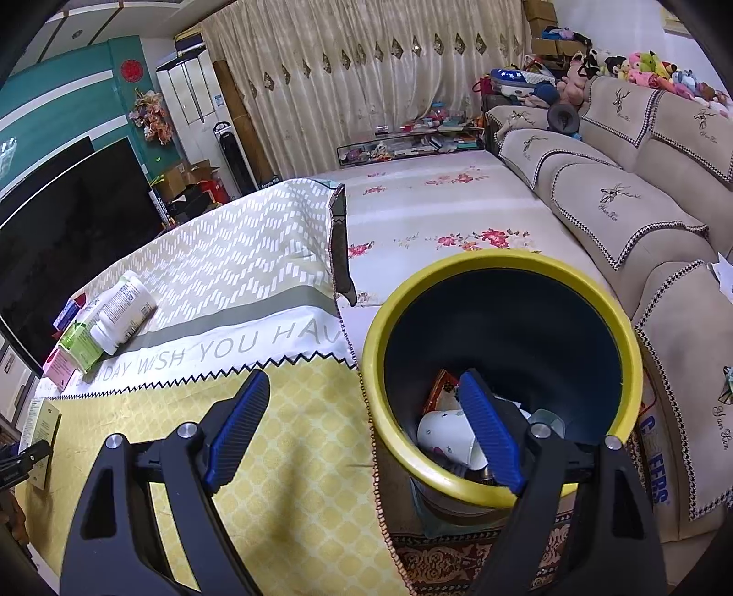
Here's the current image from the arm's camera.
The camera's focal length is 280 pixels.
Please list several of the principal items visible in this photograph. Sofa, curtains, bin, covered table, television, plush toys
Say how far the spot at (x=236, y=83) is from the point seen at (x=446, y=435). about 315.5 centimetres
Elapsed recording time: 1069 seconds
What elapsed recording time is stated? The stated elapsed recording time is 1069 seconds.
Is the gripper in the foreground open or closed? It is open.
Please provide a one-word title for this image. Lounge
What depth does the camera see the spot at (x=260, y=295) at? about 22.9 centimetres
